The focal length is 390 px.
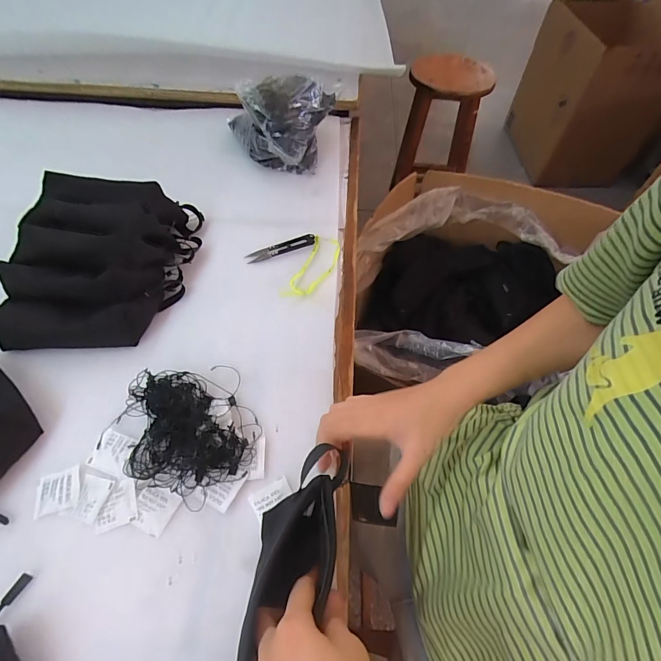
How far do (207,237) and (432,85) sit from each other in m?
0.997

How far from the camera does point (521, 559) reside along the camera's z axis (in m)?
0.278

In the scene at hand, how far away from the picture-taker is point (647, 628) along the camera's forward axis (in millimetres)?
200

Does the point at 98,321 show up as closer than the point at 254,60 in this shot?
Yes

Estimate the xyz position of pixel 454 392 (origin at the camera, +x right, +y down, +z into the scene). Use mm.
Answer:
(117, 59, 365)

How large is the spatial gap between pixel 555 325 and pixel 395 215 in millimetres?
557

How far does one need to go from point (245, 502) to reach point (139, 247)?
0.324 m

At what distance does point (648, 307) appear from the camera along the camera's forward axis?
225 mm

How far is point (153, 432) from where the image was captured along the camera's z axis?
1.301 ft

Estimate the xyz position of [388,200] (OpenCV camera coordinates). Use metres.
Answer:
(0.138, -0.312, 0.930)

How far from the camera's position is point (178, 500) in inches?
14.53

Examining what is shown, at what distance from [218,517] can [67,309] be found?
29.6cm

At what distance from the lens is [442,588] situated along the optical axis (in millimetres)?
344

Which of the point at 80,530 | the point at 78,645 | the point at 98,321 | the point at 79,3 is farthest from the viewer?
the point at 79,3

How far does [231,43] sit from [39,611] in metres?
0.869

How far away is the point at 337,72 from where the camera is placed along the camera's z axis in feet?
2.553

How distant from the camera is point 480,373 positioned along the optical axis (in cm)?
37.2

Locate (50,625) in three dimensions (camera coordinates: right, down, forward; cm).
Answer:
(-23.0, 24.2, 31.8)

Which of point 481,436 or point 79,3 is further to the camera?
point 79,3

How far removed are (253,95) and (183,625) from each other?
2.176 ft

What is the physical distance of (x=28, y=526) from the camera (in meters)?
0.357

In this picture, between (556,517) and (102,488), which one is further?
(102,488)

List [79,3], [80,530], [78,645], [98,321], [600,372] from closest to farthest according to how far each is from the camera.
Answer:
[600,372], [78,645], [80,530], [98,321], [79,3]
